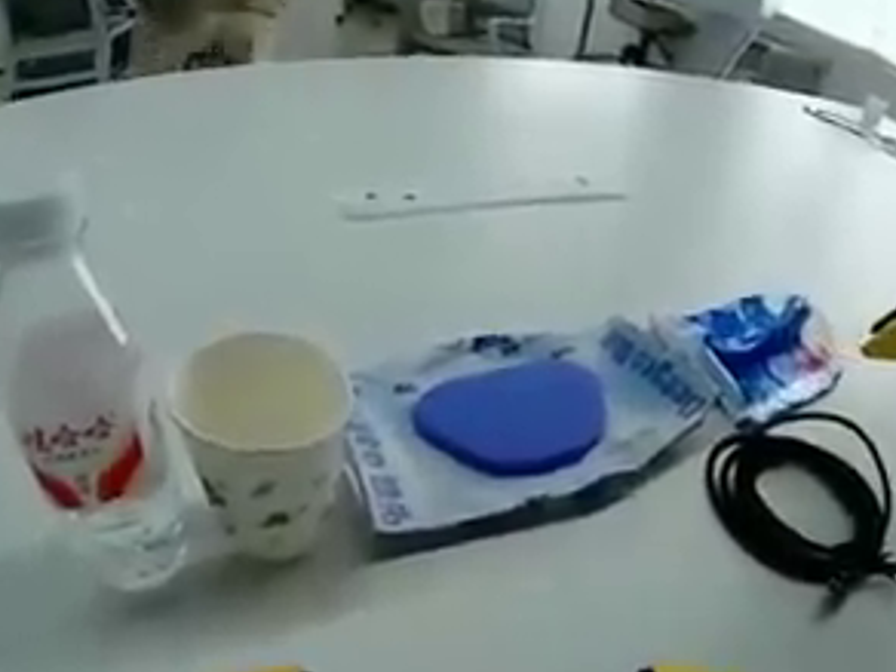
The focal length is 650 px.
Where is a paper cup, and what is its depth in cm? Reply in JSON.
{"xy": [262, 403], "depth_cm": 25.5}
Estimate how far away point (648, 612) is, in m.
0.269
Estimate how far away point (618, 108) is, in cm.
92.5
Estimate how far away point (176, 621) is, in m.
0.233
